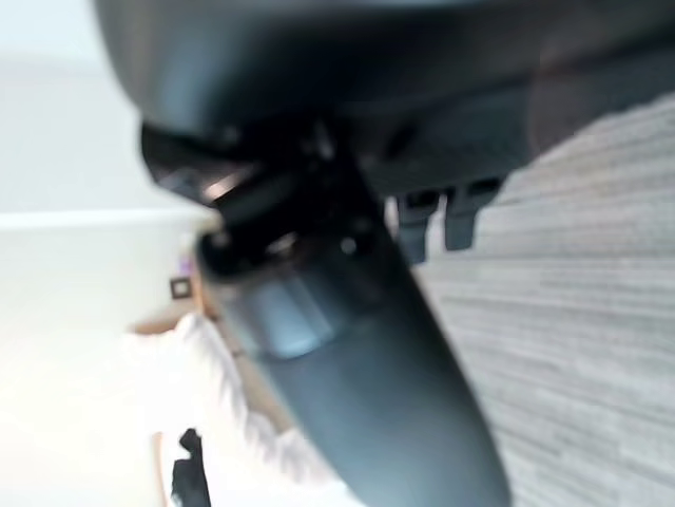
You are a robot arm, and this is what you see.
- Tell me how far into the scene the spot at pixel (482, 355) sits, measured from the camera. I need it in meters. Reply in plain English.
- The distance from the camera to the spot at pixel (482, 355) is 0.788 meters.
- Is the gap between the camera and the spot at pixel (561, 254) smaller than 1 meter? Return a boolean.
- true
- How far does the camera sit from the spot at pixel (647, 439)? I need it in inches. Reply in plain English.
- The distance between the lens and the spot at pixel (647, 439) is 21.4 inches.
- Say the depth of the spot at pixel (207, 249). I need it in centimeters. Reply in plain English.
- Looking through the camera, the spot at pixel (207, 249) is about 6.0 centimeters away.
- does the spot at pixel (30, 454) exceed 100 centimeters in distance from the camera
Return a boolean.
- true
